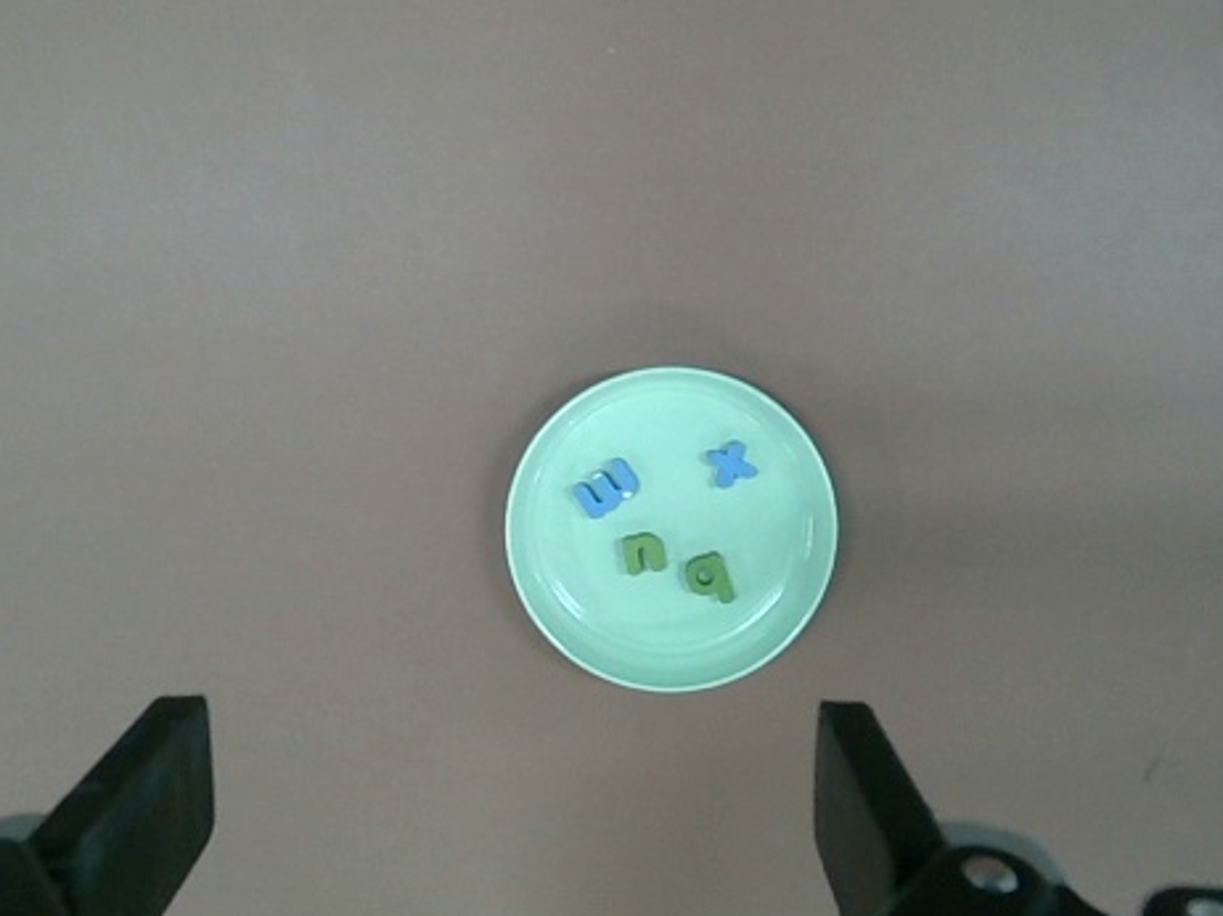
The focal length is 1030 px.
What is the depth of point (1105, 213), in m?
0.626
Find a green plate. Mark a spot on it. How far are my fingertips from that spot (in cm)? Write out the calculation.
Where the fingertips would meet: at (513, 759), depth: about 16.4 cm
Green plate: at (671, 525), depth: about 64.0 cm
Forward = object depth - fingertip depth = 64.0 - 16.4 = 47.6 cm
Right of the fingertips: about 6.8 cm
Down from the fingertips: about 3.4 cm
Distance = sqrt(forward^2 + right^2 + down^2) = sqrt(47.6^2 + 6.8^2 + 3.4^2) = 48.2 cm
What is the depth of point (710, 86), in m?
0.621
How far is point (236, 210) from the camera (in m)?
0.629
